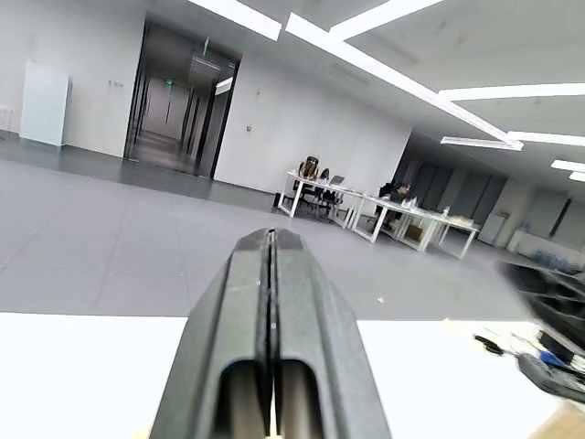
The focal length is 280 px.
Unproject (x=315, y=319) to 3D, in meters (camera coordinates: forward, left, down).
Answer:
(0.060, -0.006, 0.020)

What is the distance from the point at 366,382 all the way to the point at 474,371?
69.9 cm

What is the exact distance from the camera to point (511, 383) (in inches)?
22.95

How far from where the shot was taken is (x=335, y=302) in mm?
63

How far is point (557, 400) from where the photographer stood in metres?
0.569

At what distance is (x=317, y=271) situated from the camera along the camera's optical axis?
0.070 meters

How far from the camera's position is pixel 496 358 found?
2.215 feet

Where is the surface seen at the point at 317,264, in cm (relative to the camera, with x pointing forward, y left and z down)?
(7.3, -0.7, 0.9)

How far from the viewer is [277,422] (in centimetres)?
6.1

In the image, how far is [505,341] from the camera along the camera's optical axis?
77.1cm

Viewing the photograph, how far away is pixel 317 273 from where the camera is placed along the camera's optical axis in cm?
6.9

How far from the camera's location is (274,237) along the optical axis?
0.081 metres

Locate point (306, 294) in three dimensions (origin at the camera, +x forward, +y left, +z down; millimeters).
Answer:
(64, -4, 15)
